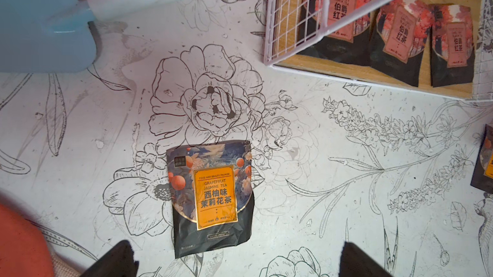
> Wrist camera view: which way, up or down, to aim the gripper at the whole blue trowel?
up
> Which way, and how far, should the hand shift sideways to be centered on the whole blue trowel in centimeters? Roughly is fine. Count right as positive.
-15
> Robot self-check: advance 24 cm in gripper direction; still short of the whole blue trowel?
no
